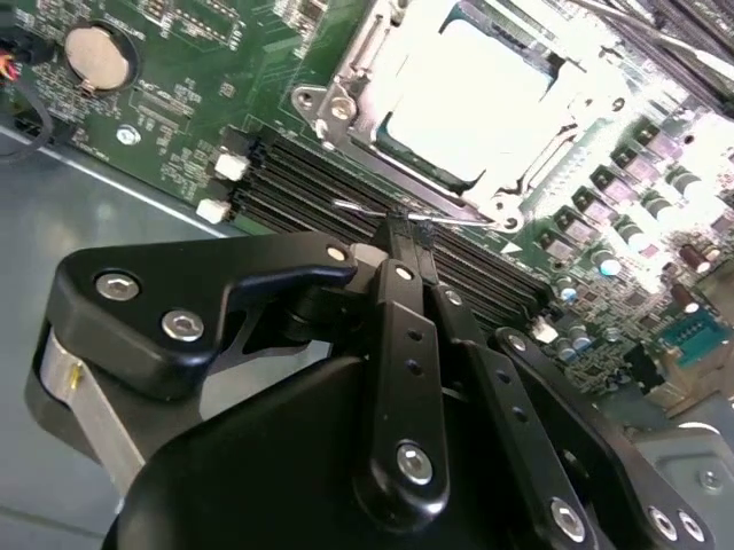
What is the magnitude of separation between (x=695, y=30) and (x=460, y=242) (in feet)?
0.335

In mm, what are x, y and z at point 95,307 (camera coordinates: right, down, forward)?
(-40, 5, 67)

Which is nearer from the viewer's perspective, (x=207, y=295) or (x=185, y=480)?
(x=185, y=480)

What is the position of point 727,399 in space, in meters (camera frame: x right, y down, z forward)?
(0.154, 0.054, 0.191)

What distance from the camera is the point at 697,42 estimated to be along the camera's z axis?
0.143 m

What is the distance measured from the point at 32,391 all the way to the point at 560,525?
8.9cm

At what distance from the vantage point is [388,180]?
0.575ft

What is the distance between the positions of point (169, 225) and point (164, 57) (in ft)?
0.195

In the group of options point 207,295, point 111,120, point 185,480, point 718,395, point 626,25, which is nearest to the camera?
point 185,480

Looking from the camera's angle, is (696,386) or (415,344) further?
(696,386)

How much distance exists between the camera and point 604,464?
0.088m

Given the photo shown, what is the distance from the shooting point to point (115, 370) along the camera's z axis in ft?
0.225

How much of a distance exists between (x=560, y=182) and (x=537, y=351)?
8.4cm

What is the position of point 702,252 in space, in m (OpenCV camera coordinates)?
(0.141, -0.008, 0.188)

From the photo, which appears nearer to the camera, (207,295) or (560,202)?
(207,295)

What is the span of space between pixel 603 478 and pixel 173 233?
0.518ft

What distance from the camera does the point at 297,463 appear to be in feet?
0.206

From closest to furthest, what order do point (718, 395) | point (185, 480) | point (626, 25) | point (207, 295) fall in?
point (185, 480) → point (207, 295) → point (626, 25) → point (718, 395)

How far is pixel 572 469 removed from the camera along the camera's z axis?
0.093 m

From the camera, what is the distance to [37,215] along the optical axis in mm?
152

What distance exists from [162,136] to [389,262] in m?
0.109

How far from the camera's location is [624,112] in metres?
0.158

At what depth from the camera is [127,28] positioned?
14.9 cm
